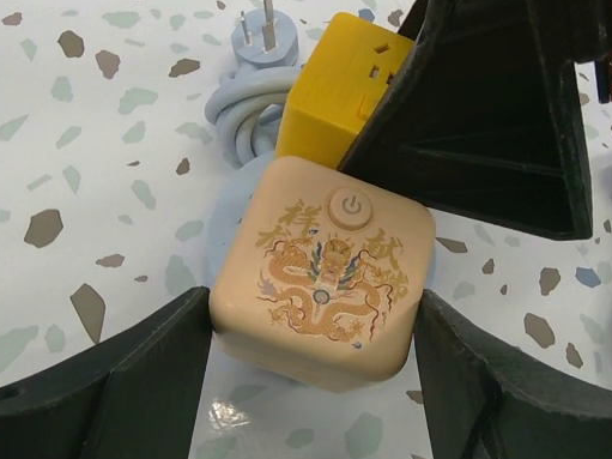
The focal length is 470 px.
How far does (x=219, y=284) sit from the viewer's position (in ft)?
0.412

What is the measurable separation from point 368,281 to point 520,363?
0.167 ft

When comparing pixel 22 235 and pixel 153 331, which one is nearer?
pixel 153 331

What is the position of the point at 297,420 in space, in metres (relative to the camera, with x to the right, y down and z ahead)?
(-0.003, 0.078, 0.194)

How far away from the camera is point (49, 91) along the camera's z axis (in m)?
0.246

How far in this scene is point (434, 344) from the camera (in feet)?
0.382

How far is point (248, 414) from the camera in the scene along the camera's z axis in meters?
0.192

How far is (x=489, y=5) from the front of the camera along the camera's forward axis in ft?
0.269

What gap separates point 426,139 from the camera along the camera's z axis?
0.126 meters

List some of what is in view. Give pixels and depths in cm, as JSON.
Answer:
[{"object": "peach cube", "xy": [325, 272], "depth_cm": 12.9}]

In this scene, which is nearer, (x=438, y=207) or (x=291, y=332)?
(x=291, y=332)

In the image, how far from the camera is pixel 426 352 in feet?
0.410

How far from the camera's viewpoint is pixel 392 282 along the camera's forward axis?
12.9 centimetres

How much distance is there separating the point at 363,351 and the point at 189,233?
12.6 cm

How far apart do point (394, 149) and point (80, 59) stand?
8.08 inches

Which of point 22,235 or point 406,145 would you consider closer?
point 406,145

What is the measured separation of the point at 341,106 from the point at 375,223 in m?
0.041

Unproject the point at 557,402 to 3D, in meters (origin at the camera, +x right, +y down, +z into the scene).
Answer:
(0.035, 0.024, 0.062)
